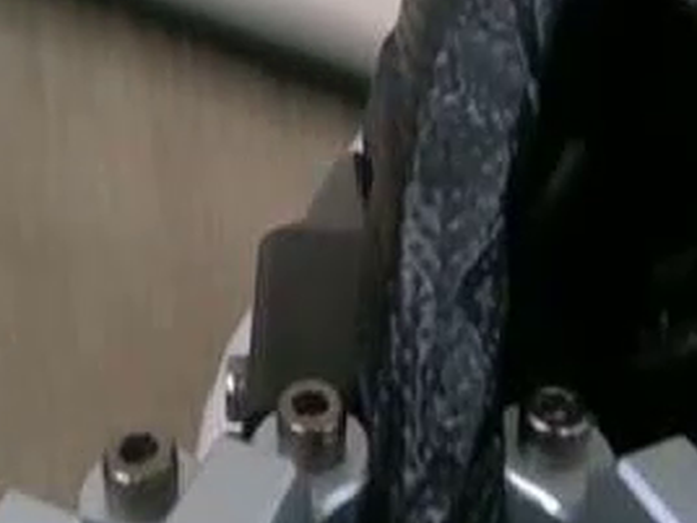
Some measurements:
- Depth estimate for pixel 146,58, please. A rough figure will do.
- Approximately 51 cm.
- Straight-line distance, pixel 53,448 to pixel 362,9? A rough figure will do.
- Approximately 28 cm.
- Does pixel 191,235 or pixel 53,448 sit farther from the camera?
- Pixel 191,235.
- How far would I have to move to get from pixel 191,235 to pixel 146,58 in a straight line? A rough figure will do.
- Approximately 10 cm.
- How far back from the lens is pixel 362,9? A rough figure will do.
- Approximately 54 cm.
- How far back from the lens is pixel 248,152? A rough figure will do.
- Approximately 52 cm.
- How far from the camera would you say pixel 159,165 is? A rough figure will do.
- Approximately 49 cm.
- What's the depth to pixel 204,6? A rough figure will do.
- Approximately 53 cm.
